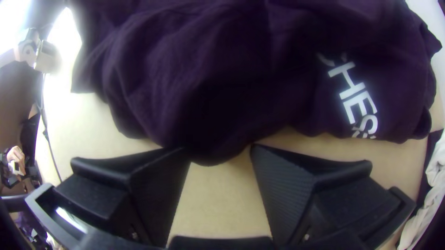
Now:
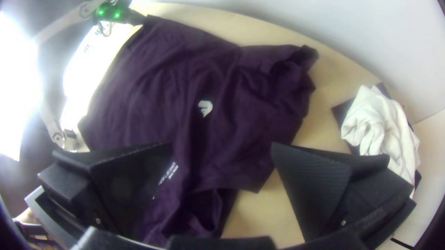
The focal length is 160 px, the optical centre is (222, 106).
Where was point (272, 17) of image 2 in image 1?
out of view
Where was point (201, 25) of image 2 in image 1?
out of view
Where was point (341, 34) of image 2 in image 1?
out of view
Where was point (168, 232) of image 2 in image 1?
out of view
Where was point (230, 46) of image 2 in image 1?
out of view
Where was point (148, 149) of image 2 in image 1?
on the gripper
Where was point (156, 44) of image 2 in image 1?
out of view
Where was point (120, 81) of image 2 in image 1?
out of view
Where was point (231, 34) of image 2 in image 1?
out of view
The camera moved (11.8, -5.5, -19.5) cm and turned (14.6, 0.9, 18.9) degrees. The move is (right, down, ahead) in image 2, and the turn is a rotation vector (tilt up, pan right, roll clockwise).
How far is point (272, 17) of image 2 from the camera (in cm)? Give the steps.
Same point in image 1: out of view, so can't triangulate
Estimated depth ≈ 45.2 cm
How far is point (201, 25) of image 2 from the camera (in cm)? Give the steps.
Same point in image 1: out of view, so can't triangulate
Estimated depth ≈ 41.7 cm
